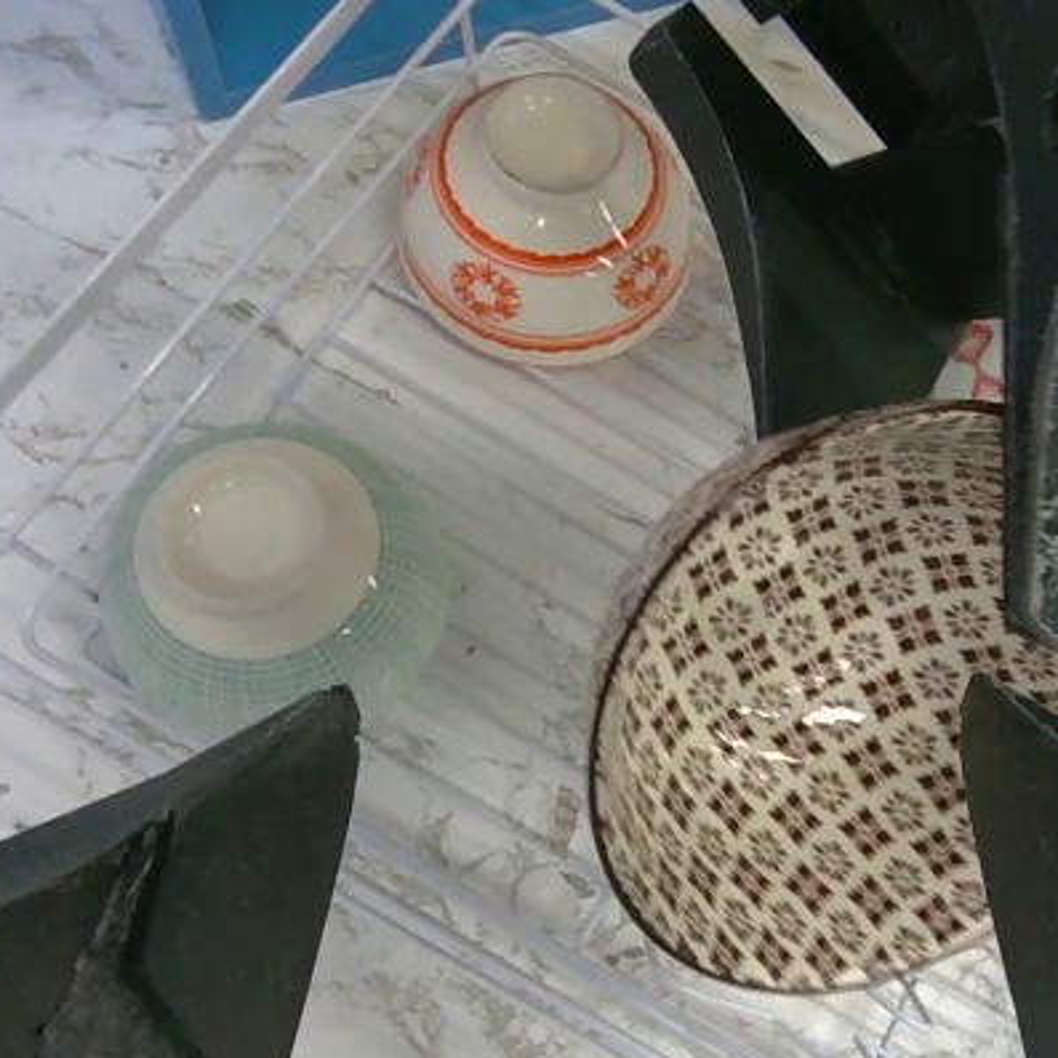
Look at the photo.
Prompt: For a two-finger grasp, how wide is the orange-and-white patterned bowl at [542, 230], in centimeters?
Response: 10.2 centimeters

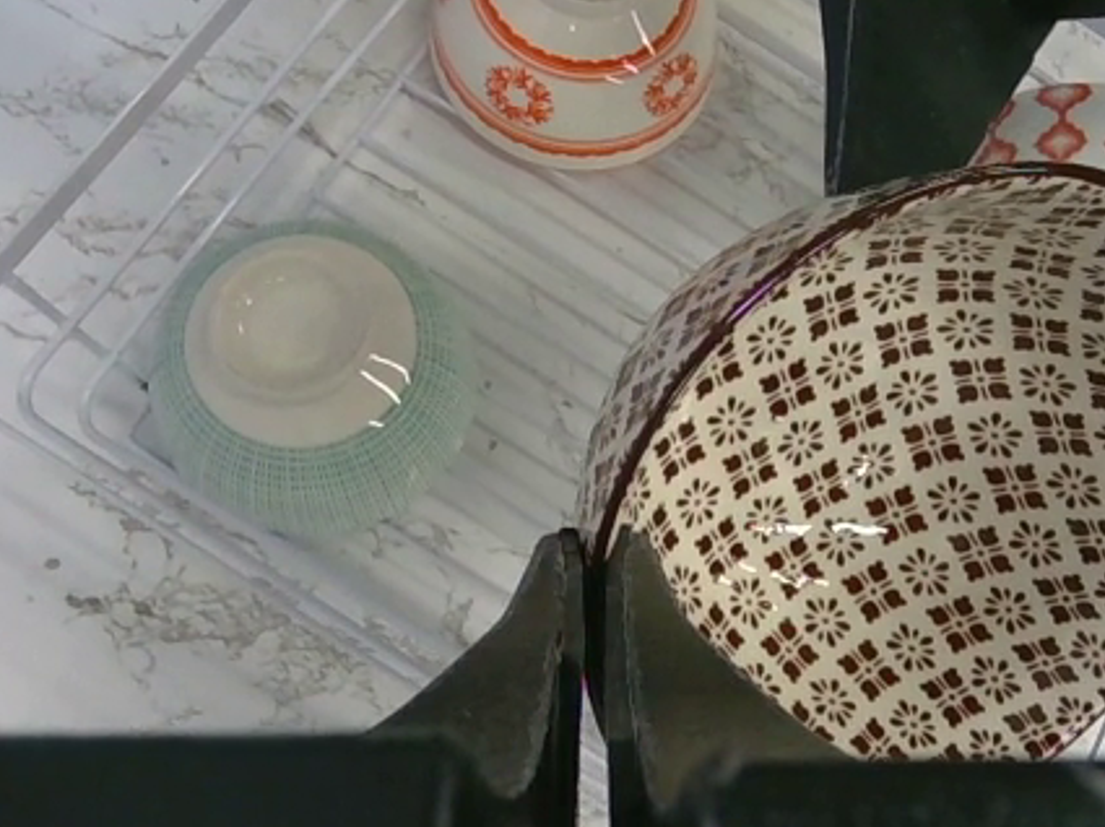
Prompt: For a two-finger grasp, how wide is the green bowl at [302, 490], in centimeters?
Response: 10.3 centimeters

